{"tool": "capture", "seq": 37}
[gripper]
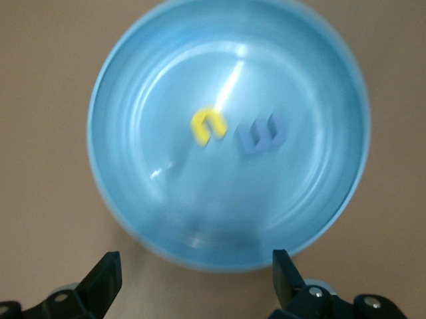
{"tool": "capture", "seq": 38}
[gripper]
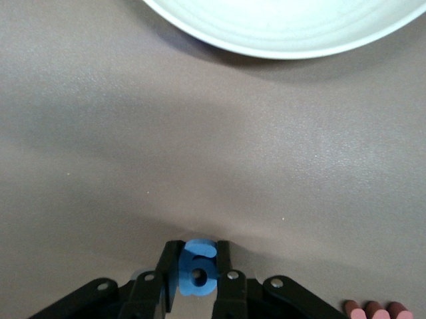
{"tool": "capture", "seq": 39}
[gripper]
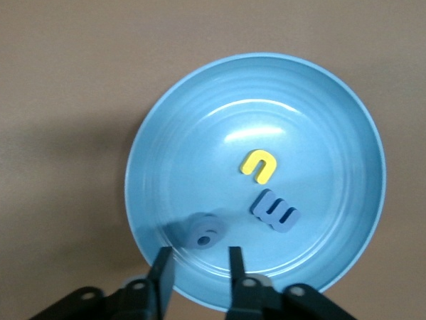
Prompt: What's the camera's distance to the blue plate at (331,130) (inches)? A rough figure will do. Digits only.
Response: 9

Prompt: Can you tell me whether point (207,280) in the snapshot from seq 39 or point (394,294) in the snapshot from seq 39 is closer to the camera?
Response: point (207,280) in the snapshot from seq 39

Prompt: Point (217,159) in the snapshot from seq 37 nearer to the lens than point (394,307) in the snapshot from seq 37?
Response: no

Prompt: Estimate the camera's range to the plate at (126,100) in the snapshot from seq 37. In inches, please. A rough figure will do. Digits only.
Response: 8

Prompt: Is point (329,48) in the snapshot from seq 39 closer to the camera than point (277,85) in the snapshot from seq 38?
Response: no

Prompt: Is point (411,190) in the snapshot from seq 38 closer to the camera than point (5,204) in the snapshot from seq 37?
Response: yes

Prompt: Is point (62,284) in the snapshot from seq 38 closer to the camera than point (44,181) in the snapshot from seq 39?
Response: yes

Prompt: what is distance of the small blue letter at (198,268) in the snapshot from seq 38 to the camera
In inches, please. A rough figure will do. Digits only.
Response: 6

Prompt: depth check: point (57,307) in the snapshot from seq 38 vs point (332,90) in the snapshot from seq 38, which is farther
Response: point (332,90) in the snapshot from seq 38

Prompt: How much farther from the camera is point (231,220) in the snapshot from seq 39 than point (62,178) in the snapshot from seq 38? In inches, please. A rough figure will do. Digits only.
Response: 3

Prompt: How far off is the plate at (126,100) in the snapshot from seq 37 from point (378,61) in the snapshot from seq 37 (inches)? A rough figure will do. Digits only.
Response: 8

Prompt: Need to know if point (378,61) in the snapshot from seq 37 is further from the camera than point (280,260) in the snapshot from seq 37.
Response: yes

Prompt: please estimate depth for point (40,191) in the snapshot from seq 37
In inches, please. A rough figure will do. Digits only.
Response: 8

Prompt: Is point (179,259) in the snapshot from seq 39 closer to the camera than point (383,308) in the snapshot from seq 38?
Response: no

